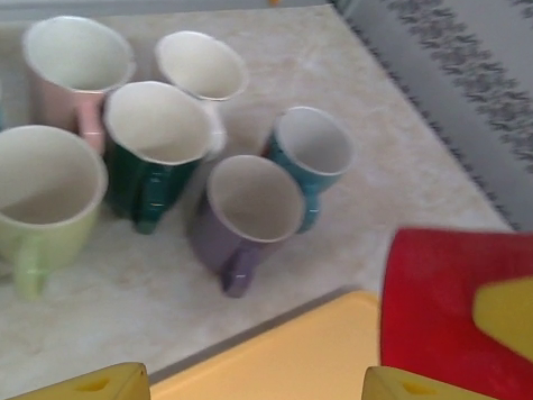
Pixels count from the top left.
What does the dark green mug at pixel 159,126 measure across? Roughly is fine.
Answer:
A gripper closing on the dark green mug at pixel 159,126 needs an opening of about 0.07 m.
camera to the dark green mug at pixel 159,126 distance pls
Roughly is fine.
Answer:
By my estimate, the dark green mug at pixel 159,126 is 0.37 m from the camera.
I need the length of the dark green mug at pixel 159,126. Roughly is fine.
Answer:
Along its longest axis, the dark green mug at pixel 159,126 measures 0.11 m.
